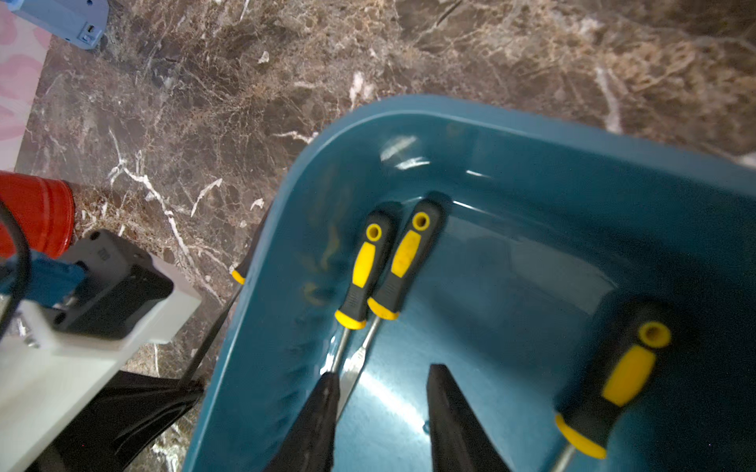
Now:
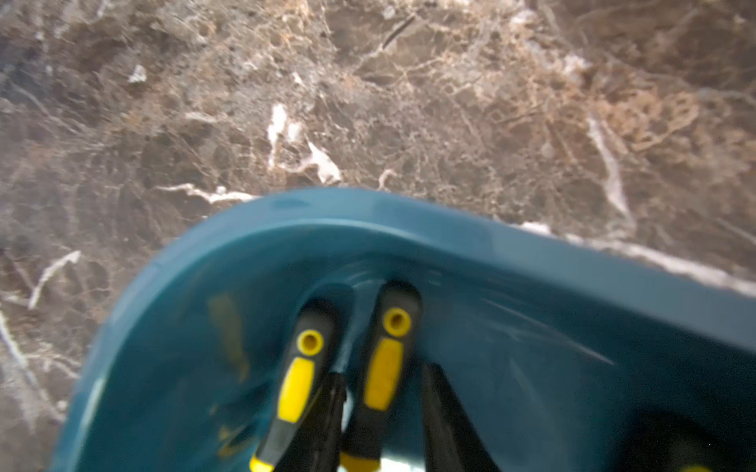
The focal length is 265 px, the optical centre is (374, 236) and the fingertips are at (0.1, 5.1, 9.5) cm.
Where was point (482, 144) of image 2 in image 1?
[508, 93]
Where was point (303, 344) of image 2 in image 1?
[369, 233]
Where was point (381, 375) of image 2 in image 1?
[404, 254]
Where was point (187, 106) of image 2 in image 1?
[295, 77]
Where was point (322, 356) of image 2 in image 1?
[381, 244]
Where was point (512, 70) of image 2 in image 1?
[536, 34]
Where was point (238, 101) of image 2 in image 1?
[330, 72]
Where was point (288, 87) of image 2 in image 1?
[366, 59]
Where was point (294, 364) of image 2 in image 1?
[363, 246]
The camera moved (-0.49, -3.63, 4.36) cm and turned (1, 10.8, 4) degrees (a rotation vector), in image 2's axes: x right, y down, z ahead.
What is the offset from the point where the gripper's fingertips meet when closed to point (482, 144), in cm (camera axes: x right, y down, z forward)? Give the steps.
In image 1: (508, 93)
Lens distortion: small
Without the rotation = (508, 93) rotated by (-1, -10.8, -4) degrees = (440, 102)
Disparity in x = 440 - 482 = -42 px
Pixels from centre = 440 - 374 = 66 px
Depth = (focal length * move right - pixels from centre * move ahead) / disparity = (265 * (-0.49) - 66 * 4.36) / (-42) = (-129.85 - 287.76) / (-42) = -417.61 / (-42) = 9.9 cm
Right of the camera ≈ 4.1 cm
Down from the camera ≈ -3.2 cm
From the fingertips = (right, down, depth) - fingertips = (4.1, -3.2, 9.9) - (0.1, 5.1, 9.5) = (4.0, -8.3, 0.4) cm
Between the fingers? no
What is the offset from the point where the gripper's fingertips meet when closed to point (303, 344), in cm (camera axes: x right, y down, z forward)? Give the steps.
In image 1: (369, 233)
Lens distortion: small
Without the rotation = (369, 233) rotated by (-1, -10.8, -4) degrees = (318, 240)
Disparity in y = 240 - 344 = -104 px
Pixels from centre = 240 - 236 = 4 px
Depth = (focal length * move down - pixels from centre * move ahead) / disparity = (265 * (-3.63) - 4 * 4.36) / (-104) = (-961.95 - 17.44) / (-104) = -979.39 / (-104) = 9.4 cm
Right of the camera ≈ -2.5 cm
Down from the camera ≈ 3.6 cm
From the fingertips = (right, down, depth) - fingertips = (-2.5, 3.6, 9.4) - (0.1, 5.1, 9.5) = (-2.6, -1.5, -0.1) cm
Between the fingers? maybe
